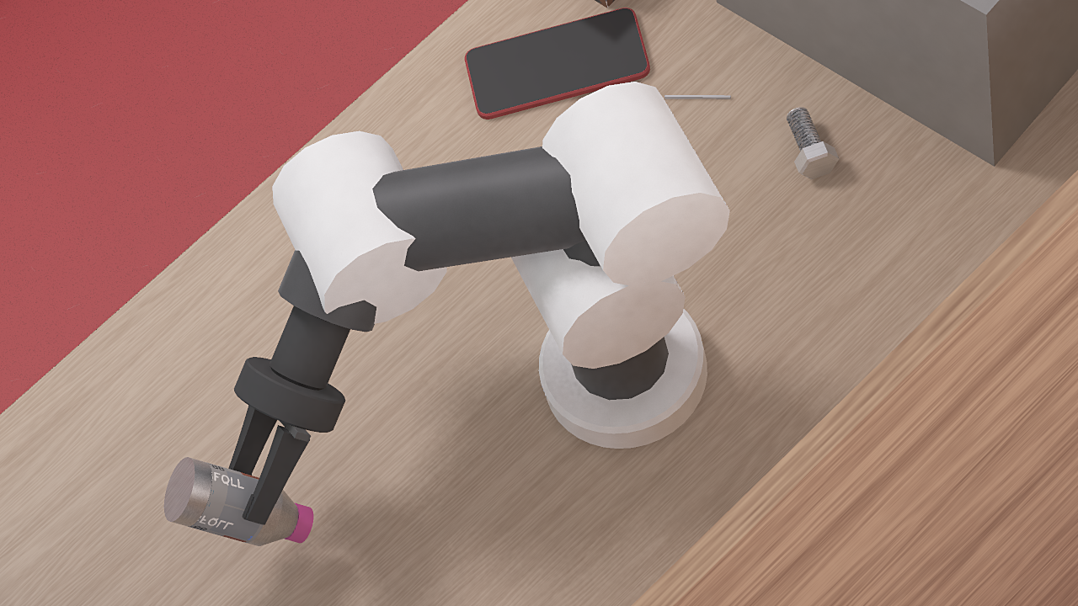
- depth of the bolt @ (810, 146)
I need it in centimeters.
- Approximately 234 centimeters.
- How far does the camera sit from the bottle @ (226, 504), in centimeters?
- Approximately 217 centimeters.
- Need the farther of the phone @ (557, 63) and the spot at pixel (26, 231) from the camera.
- The spot at pixel (26, 231).
